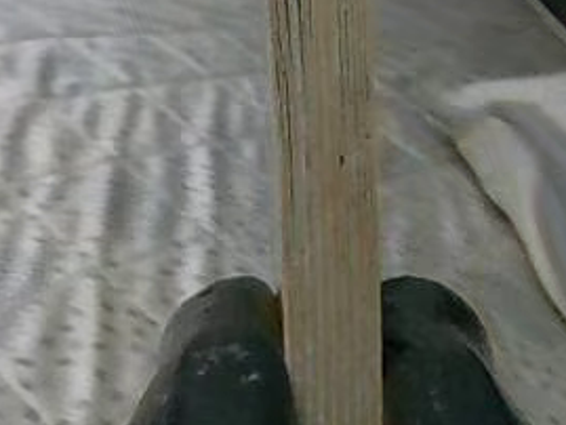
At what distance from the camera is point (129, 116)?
67.4 centimetres

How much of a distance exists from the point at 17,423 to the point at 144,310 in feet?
0.38

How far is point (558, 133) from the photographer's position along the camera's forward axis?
0.65 meters

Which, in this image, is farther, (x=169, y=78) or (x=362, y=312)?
(x=169, y=78)

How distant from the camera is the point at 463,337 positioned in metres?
0.08

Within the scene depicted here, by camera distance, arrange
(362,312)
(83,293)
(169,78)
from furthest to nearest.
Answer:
1. (169,78)
2. (83,293)
3. (362,312)

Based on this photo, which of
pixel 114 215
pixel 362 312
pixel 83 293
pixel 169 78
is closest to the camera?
pixel 362 312

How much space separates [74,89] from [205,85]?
126 mm

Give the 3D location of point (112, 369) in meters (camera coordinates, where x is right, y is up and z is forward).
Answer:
(-0.088, -0.081, 0.436)

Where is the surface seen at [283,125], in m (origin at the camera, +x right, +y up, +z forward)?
(0.000, 0.008, 0.076)

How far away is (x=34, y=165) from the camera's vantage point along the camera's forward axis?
57.8 cm

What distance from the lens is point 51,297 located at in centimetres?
46.7

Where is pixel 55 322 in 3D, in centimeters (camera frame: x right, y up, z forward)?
(-12.2, -5.9, 45.1)

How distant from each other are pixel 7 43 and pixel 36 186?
218 mm

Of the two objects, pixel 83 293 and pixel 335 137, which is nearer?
pixel 335 137

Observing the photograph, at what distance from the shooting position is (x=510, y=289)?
0.64 metres

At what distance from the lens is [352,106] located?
0.07 m

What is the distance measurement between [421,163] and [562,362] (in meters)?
0.25

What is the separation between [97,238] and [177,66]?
0.30m

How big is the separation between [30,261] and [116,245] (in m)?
0.06

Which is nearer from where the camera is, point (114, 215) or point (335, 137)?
point (335, 137)

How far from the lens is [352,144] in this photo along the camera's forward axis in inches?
2.91

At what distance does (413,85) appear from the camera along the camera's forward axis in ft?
3.05
